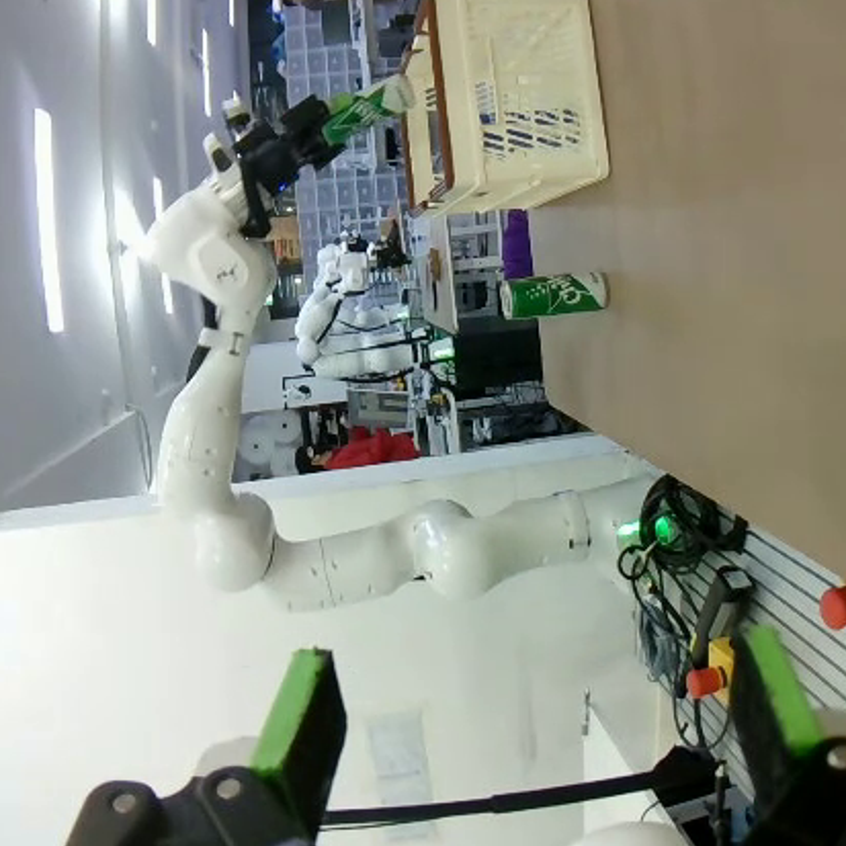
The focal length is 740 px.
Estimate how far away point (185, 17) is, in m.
5.212
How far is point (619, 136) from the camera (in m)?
0.830
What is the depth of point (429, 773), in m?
2.253
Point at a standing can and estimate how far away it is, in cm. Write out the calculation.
Pixel: (556, 293)
Endpoints: (500, 301), (606, 289)
Span in pixels = sqrt((606 - 500)^2 + (301 - 289)^2) = 107 px
Real span: about 13.9 cm
Depth = focal length * real span / span in pixels = 740 * 13.9 / 107 = 96.1 cm
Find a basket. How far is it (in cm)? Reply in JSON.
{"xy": [511, 97], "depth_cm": 82.9}
